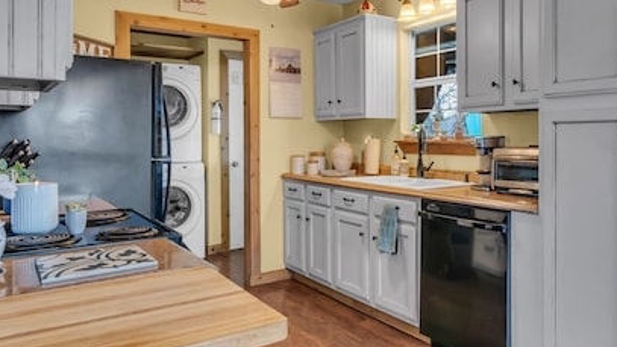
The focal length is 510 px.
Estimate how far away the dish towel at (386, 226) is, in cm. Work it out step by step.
Endpoints: (389, 204), (386, 253)
Real size ≈ 31.5 cm
Size in the image = sqrt((389 - 386)^2 + (253 - 204)^2) = 49 px
Depth = focal length * real size / size in the image = 510 * 31.5 / 49 = 327.9 cm
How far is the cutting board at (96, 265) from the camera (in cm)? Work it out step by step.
Endpoints: (36, 272), (151, 255)
Real size ≈ 29.2 cm
Size in the image = sqrt((151 - 36)^2 + (272 - 255)^2) = 116 px
Depth = focal length * real size / size in the image = 510 * 29.2 / 116 = 128.4 cm
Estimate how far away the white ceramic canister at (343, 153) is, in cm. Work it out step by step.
Endpoints: (342, 138), (342, 172)
Real size ≈ 30.3 cm
Size in the image = 172 - 138 = 34 px
Depth = focal length * real size / size in the image = 510 * 30.3 / 34 = 454.5 cm
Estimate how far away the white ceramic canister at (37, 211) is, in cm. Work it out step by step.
Endpoints: (34, 180), (34, 234)
Real size ≈ 18.0 cm
Size in the image = 234 - 180 = 54 px
Depth = focal length * real size / size in the image = 510 * 18.0 / 54 = 170.0 cm
